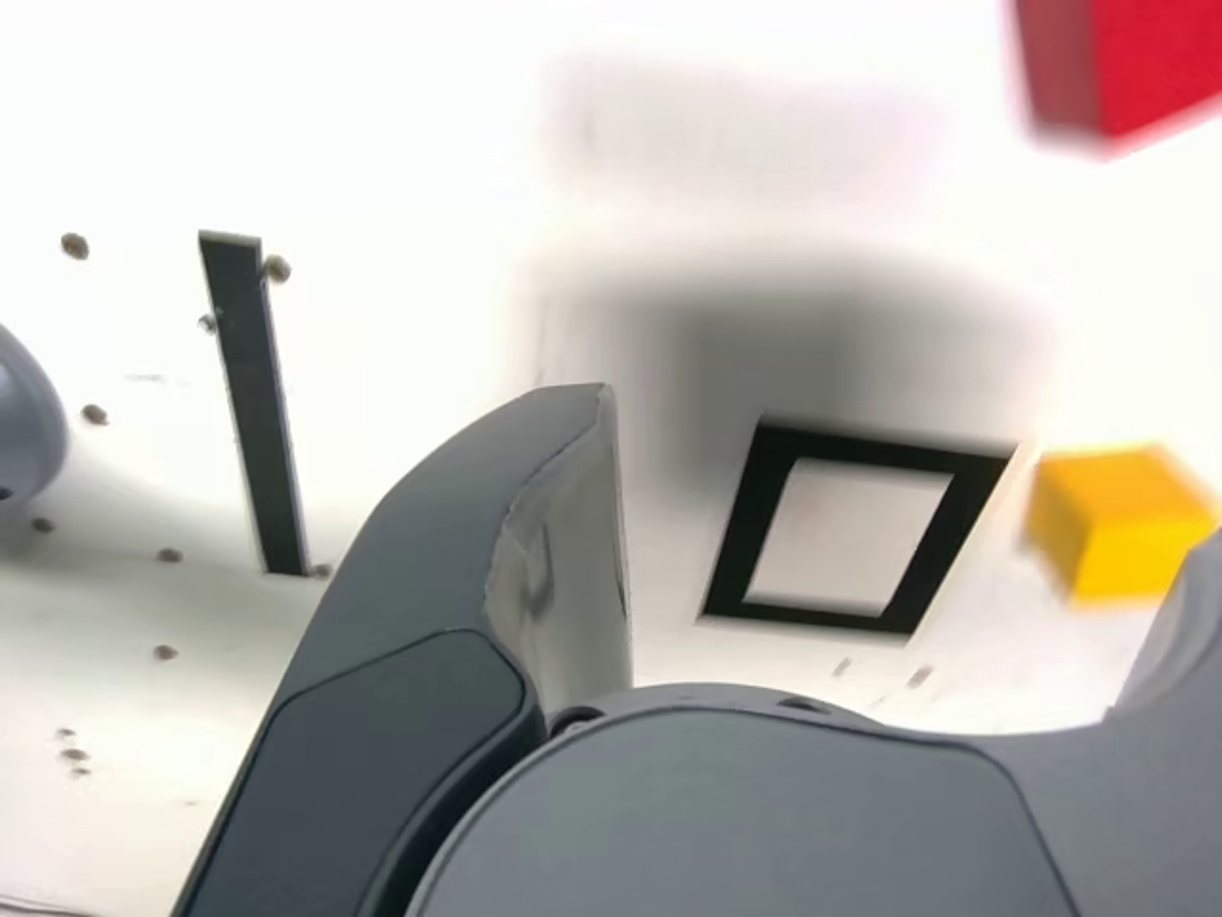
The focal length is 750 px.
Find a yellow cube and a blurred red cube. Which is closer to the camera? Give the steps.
Yellow cube: pixel (1117, 522), depth ≈ 24.5 cm
Blurred red cube: pixel (1127, 58), depth ≈ 16.8 cm
Comparison: 16.8 < 24.5
Closer: blurred red cube
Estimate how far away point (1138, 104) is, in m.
0.17
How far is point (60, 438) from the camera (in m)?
0.28
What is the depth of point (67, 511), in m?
0.30
